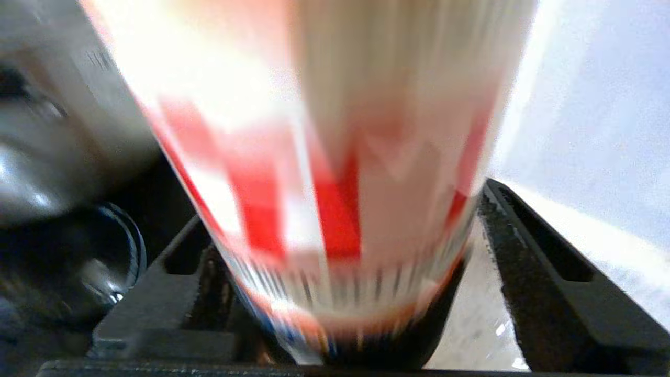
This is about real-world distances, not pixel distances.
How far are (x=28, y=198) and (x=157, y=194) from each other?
0.073m

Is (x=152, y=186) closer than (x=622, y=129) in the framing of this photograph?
No

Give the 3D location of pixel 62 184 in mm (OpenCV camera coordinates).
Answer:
(-178, -5, 218)

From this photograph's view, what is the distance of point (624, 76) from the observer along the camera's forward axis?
0.161 metres

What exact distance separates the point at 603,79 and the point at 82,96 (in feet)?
0.939

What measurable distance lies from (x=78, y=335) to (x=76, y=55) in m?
0.159

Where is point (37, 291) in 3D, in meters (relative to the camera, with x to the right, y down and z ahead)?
(-0.180, 0.060, 0.202)

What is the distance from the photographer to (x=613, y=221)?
19.2cm

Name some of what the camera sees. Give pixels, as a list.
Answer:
- blurred red-and-white bottle (335,157)

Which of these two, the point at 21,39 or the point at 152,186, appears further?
the point at 152,186

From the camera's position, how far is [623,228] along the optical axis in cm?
19.0

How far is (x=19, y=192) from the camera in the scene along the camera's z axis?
0.206 meters

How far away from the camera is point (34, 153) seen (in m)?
0.197

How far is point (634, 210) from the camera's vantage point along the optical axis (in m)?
0.184

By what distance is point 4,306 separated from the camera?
0.637 ft

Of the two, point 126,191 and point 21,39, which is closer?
point 21,39

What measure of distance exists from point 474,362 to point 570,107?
14.6 centimetres

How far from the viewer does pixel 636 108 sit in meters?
0.164
